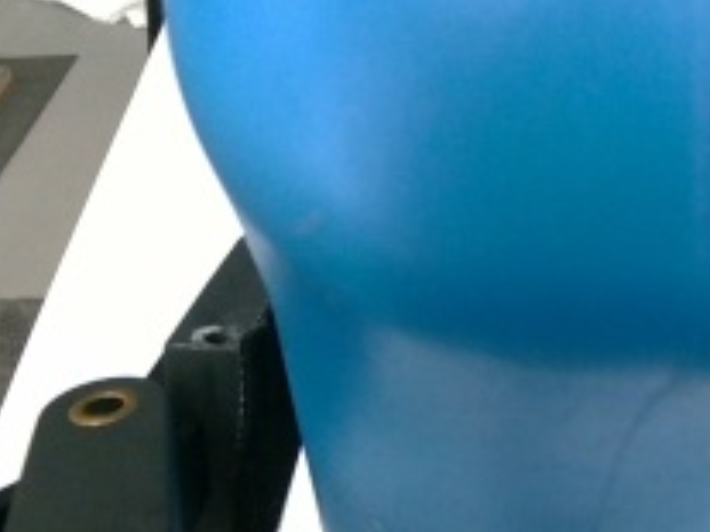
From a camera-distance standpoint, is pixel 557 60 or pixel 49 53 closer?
pixel 557 60

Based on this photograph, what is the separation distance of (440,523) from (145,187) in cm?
24.9

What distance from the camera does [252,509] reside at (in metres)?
0.08

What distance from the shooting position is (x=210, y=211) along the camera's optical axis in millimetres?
277

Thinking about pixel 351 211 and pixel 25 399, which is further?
pixel 25 399

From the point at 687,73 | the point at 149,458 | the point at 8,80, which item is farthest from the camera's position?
the point at 8,80

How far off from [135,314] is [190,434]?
18.1 cm

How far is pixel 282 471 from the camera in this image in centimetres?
8.4

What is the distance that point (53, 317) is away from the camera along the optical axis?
24.9 cm

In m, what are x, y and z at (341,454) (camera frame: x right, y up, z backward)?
(-0.001, -0.016, -0.066)

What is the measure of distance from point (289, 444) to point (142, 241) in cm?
20.0

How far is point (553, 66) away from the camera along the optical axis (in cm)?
3.7

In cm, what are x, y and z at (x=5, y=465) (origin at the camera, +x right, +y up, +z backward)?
(-9.3, -5.3, -21.3)

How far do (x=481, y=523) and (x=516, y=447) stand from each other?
0.01m

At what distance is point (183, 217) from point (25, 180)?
1.27m

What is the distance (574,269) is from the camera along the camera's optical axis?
4.1 cm

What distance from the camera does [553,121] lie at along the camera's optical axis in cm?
3.8

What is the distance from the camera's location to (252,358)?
0.249ft

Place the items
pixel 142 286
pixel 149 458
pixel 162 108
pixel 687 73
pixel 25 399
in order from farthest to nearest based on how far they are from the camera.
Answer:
pixel 162 108
pixel 142 286
pixel 25 399
pixel 149 458
pixel 687 73

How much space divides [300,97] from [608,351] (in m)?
0.02

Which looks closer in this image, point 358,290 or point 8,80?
point 358,290

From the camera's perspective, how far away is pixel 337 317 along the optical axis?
1.97 inches

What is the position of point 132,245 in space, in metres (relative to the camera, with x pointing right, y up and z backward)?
(-0.077, 0.008, -0.269)
